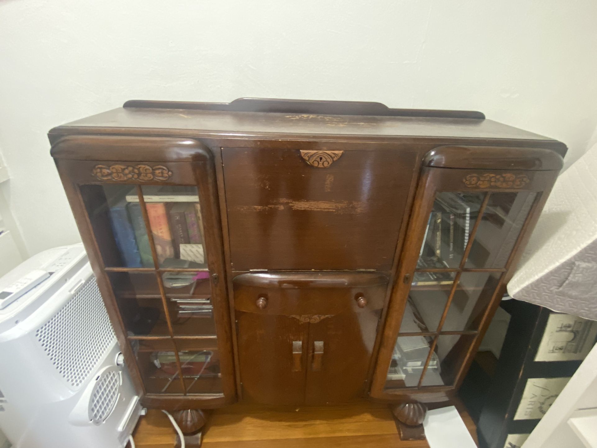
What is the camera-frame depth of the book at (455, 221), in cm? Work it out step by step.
Opposite edges: (447, 192), (460, 254)
Physical size across the line of sight ≈ 17.0 cm
Size in pixels = √((460 - 447)² + (254 - 192)²) = 63 px
Focal length ≈ 300 px
Distance from the camera = focal length · physical size / size in pixels = 300 · 17.0 / 63 = 81.0 cm
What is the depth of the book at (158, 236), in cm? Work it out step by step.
Opposite edges: (148, 202), (162, 262)
Physical size across the line of sight ≈ 15.9 cm
Size in pixels = √((162 - 148)² + (262 - 202)²) = 62 px
Distance from the camera = focal length · physical size / size in pixels = 300 · 15.9 / 62 = 76.9 cm
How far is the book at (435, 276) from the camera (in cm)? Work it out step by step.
Opposite edges: (413, 279), (453, 279)
Physical size across the line of sight ≈ 11.8 cm
Size in pixels = 453 - 413 = 40 px
Distance from the camera = focal length · physical size / size in pixels = 300 · 11.8 / 40 = 88.5 cm
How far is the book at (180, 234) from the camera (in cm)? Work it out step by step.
Opposite edges: (172, 203), (179, 258)
Physical size across the line of sight ≈ 14.3 cm
Size in pixels = √((179 - 172)² + (258 - 203)²) = 55 px
Distance from the camera = focal length · physical size / size in pixels = 300 · 14.3 / 55 = 78.0 cm
